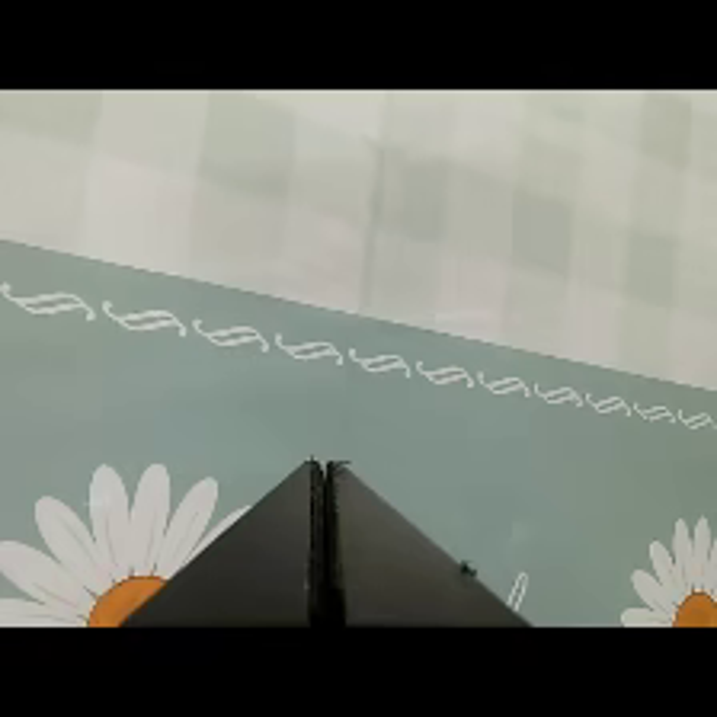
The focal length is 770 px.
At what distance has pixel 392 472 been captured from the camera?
335 mm

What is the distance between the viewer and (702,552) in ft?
1.402

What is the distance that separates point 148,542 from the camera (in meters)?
0.285

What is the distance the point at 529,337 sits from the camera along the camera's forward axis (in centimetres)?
37.3

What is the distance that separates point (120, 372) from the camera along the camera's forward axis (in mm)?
282

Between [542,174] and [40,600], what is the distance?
0.292 meters

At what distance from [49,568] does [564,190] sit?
0.956ft

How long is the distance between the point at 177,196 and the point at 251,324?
0.057 m

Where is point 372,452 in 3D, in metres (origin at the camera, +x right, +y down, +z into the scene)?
(0.017, 0.035, 0.331)

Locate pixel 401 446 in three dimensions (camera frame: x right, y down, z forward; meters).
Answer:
(0.030, 0.033, 0.338)

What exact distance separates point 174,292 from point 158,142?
57 mm

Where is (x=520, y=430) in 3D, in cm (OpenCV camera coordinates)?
(8.9, 2.9, 36.9)

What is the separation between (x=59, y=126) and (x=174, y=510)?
146mm

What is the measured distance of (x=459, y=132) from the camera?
1.162ft

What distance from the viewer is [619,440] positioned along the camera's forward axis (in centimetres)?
40.0

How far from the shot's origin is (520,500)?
0.368 meters

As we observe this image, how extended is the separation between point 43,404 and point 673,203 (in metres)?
0.341

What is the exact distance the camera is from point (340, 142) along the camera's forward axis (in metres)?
0.326
